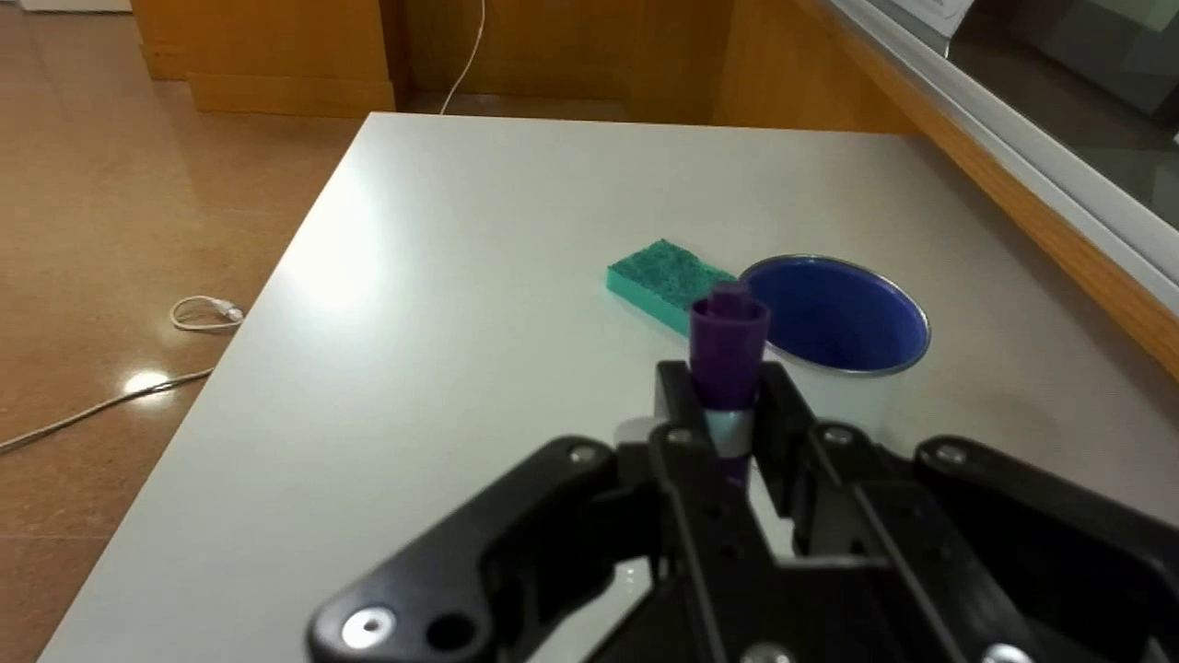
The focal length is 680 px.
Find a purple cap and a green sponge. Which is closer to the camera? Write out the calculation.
Purple cap: pixel (730, 316), depth ~ 15.8 cm
Green sponge: pixel (660, 277), depth ~ 49.5 cm
Compare the depths: 15.8 < 49.5
Closer to the camera: purple cap
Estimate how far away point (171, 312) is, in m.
1.665
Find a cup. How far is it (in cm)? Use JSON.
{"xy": [849, 325], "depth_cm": 40.2}
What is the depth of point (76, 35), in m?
3.088
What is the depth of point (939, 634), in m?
0.074
